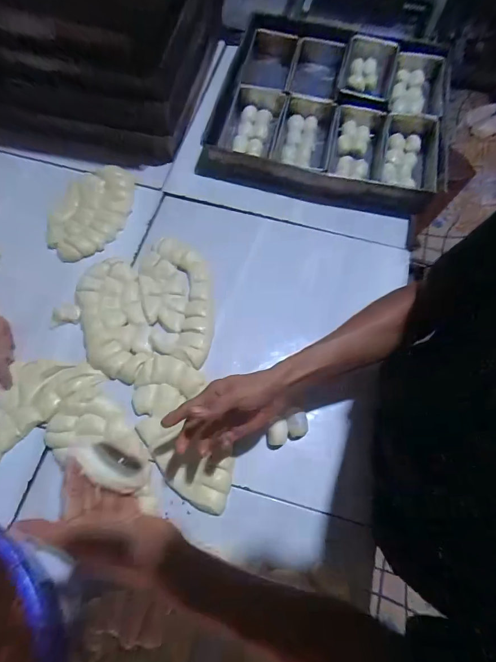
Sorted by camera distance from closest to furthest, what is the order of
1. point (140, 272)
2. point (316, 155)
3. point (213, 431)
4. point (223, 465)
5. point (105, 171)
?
point (213, 431) < point (223, 465) < point (140, 272) < point (105, 171) < point (316, 155)

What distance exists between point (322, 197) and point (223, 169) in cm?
20.5

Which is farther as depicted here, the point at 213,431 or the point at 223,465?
the point at 223,465

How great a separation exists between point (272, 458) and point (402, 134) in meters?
0.74

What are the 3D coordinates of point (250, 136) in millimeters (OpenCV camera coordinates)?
(1, -418, 769)

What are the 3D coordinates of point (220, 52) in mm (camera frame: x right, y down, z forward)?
(-69, -656, 858)

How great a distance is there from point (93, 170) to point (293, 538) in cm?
77.7

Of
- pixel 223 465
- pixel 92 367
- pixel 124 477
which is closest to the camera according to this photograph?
pixel 124 477

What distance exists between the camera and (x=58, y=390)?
50.2 centimetres

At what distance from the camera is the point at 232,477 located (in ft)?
1.54

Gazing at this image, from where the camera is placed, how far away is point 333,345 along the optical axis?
1.398 ft

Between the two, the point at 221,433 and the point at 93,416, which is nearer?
the point at 221,433

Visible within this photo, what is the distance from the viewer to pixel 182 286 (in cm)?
59.9

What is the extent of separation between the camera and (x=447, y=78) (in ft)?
2.79

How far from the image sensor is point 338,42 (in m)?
0.87

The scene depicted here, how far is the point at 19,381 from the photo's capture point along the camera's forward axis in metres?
0.51

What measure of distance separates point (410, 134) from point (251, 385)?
0.72 m

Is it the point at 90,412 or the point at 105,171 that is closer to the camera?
the point at 90,412

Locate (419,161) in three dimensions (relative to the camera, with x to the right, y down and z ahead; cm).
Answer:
(35.4, -34.7, 74.8)

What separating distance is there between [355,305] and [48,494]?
641mm

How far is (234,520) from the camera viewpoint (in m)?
0.45

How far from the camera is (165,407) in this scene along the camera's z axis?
503mm

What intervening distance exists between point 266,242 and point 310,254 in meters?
0.09
